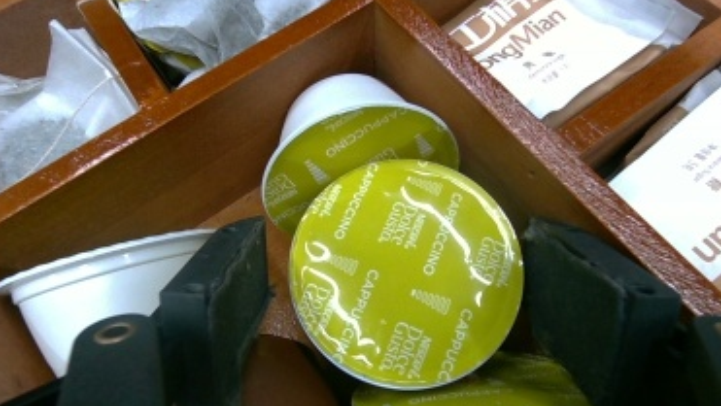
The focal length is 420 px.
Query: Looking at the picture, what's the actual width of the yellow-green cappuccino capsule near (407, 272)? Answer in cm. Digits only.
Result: 4.8
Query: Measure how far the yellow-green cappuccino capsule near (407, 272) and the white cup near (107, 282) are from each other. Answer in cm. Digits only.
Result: 6.4
